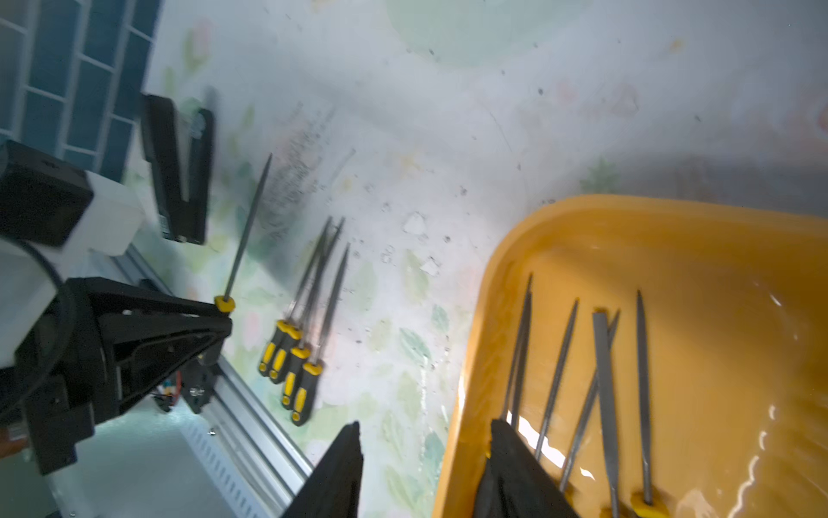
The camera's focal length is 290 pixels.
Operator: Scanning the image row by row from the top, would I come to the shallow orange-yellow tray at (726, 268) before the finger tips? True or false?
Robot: true
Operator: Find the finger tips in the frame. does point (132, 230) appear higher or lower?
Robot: higher
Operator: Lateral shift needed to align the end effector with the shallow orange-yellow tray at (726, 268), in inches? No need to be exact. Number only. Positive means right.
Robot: 7
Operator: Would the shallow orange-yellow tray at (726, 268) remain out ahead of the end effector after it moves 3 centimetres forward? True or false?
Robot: true
